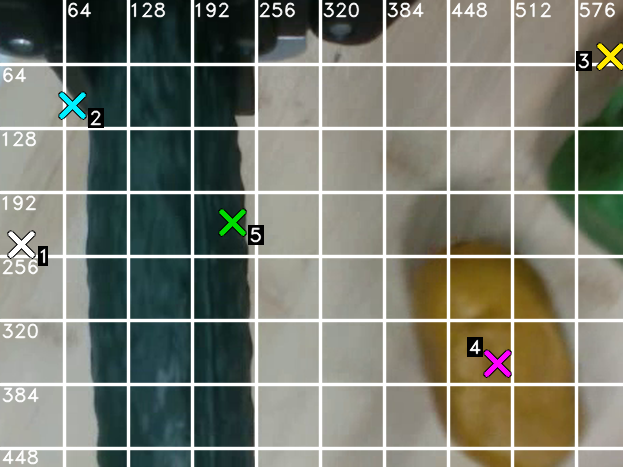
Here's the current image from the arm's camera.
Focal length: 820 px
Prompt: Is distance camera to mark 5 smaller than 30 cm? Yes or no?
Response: Yes

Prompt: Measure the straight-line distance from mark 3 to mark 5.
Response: The distance of mark 3 from mark 5 is about 23.7 cm.

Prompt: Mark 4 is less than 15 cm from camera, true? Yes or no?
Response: No

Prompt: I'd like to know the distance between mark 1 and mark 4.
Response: Going straight from mark 1 to mark 4 covers 18.9 cm.

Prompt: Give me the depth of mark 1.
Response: Mark 1 lies at roughly 32.8 cm from the camera.

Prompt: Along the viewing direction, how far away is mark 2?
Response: Mark 2 is at a depth of 31.9 cm.

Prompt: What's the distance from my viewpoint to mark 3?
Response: The distance from the camera to mark 3 is 33.3 cm.

